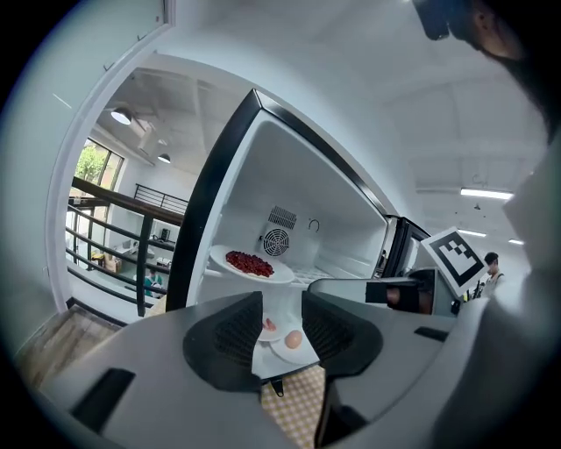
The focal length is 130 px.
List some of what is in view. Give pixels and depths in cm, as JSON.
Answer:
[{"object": "red beans", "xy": [249, 262], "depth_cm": 22.0}]

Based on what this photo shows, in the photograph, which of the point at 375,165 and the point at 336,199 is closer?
the point at 336,199

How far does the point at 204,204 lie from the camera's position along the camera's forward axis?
0.11 meters

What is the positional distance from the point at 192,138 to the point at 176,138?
577mm

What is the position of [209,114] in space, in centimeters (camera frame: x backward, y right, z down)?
(-257.0, -188.3, -289.0)

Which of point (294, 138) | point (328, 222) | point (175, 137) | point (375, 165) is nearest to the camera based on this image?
point (294, 138)

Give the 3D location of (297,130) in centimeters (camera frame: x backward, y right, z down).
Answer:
(-14.1, 1.9, -11.8)

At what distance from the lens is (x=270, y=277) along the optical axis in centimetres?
20.2

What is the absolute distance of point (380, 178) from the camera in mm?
1662

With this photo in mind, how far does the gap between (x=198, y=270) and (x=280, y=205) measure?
0.29 metres

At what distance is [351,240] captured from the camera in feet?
1.22

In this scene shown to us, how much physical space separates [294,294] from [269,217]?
11.79 inches

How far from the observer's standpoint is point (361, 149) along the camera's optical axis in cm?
139.7

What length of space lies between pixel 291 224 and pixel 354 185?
232 millimetres

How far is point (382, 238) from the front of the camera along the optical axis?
0.30m

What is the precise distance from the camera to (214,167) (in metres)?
0.11

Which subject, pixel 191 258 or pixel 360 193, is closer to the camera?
pixel 191 258

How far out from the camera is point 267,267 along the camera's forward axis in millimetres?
230
